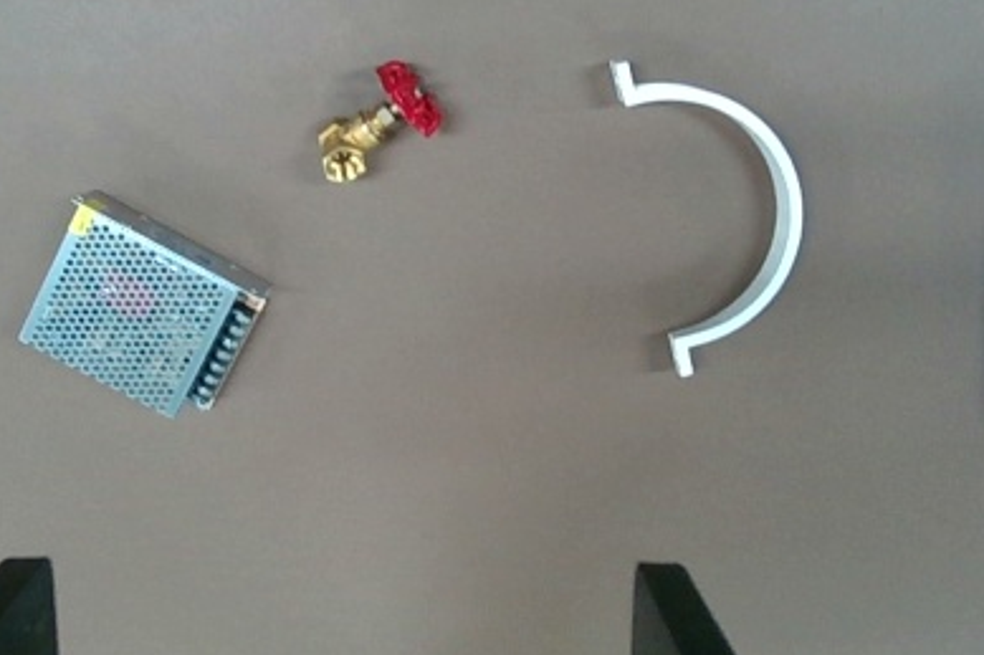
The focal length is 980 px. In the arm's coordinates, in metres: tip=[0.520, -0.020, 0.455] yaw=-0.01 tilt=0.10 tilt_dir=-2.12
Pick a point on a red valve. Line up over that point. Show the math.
Red valve: at (400, 82)
Where the gripper would land: (427, 217)
Gap right in the image ≈ -0.012 m
Gap up in the image ≈ 0.085 m
Image right, in the arm's axes = (cos(yaw), sin(yaw)) = (cos(-0.01), sin(-0.01)) = (1.000, -0.010)
Image up, in the arm's axes = (-sin(yaw), cos(yaw)) = (0.010, 1.000)
Move = gap right · image right + gap up · image up = -0.012 · (1.000, -0.010) + 0.085 · (0.010, 1.000) = (-0.011, 0.085) m
Goal = tip + move = (0.520, -0.020) + (-0.011, 0.085) = (0.509, 0.065) m
Length of the move = √((-0.011)² + 0.085²) = 0.086 m
Lined up before the move (within 0.02 m)? 0.086 ≥ 0.02, so no
